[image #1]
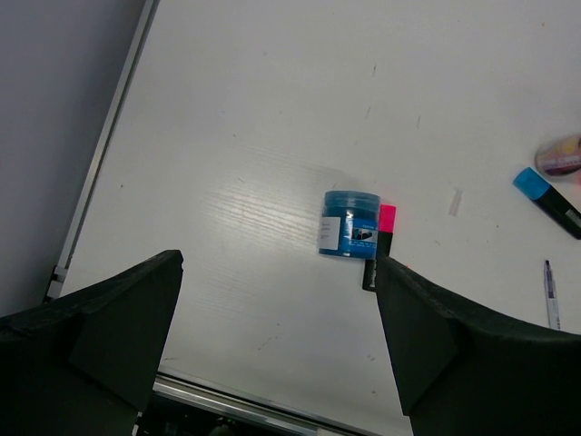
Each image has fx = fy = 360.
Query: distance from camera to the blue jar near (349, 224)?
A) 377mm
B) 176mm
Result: A
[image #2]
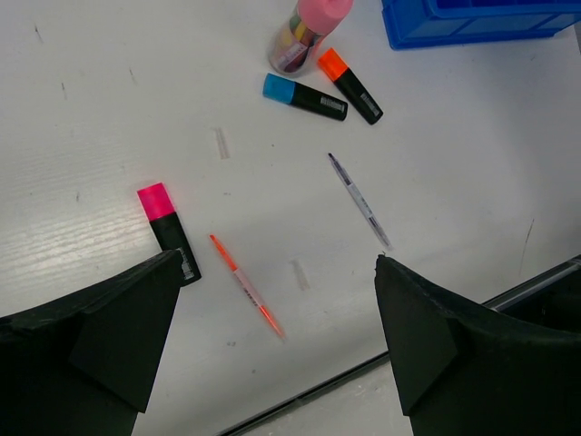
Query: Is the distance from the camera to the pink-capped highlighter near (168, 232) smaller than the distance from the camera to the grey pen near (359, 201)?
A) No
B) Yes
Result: B
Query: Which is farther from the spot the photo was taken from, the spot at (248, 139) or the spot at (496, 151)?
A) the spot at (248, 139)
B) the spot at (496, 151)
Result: B
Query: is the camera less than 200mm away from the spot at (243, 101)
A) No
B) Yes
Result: A
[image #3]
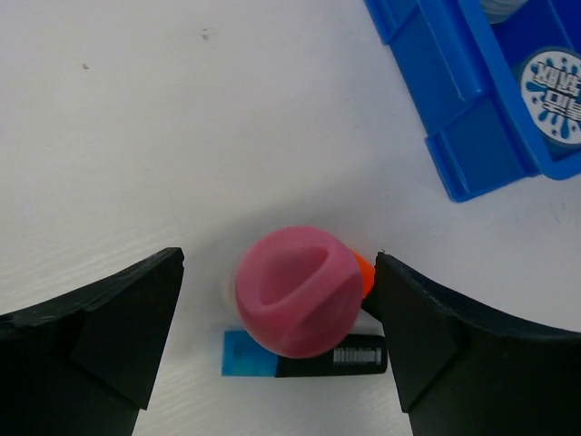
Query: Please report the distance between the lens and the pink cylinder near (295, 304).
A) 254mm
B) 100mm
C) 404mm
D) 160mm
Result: B
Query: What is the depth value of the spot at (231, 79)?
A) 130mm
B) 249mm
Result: B
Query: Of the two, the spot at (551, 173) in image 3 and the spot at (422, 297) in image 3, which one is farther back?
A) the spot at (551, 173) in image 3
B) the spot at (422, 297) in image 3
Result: A
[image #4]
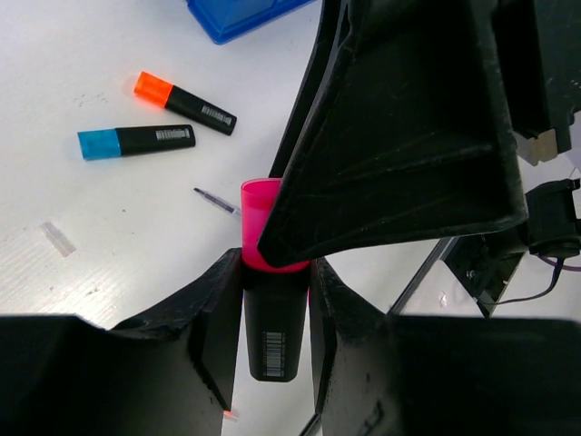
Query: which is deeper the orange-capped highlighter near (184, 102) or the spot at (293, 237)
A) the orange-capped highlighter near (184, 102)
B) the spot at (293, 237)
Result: A
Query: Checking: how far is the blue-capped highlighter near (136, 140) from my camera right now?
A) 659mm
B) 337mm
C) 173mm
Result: B
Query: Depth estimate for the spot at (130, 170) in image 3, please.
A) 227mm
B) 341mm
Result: A
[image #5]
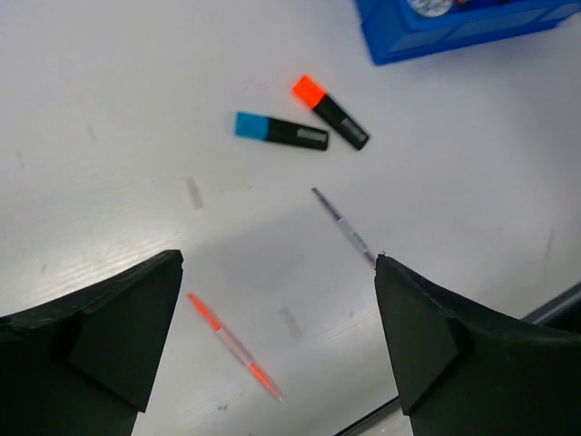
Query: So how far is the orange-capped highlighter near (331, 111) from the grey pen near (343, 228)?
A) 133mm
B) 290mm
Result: A
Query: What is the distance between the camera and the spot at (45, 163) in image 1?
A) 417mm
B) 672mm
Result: A
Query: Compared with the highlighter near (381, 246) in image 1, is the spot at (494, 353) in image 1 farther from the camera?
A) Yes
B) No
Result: B
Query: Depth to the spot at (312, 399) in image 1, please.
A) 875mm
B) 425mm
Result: B
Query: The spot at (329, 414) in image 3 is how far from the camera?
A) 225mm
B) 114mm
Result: A
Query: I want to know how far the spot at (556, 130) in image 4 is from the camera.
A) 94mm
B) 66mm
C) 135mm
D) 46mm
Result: A
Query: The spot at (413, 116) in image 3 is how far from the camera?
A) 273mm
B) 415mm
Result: A
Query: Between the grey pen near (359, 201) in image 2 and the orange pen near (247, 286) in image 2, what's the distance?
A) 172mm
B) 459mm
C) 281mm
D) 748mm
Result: A
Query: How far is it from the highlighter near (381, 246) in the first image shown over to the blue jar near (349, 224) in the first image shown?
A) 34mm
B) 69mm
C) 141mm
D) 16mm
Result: B
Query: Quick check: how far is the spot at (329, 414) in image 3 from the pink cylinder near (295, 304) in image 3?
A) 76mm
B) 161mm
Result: B
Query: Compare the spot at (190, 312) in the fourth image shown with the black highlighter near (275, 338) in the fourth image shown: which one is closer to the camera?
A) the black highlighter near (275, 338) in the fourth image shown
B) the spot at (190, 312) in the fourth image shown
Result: B
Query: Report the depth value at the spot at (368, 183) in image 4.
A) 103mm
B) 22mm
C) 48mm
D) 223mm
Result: A
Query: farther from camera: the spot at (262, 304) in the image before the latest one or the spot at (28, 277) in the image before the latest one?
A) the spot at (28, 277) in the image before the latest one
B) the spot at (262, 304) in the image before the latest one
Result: A
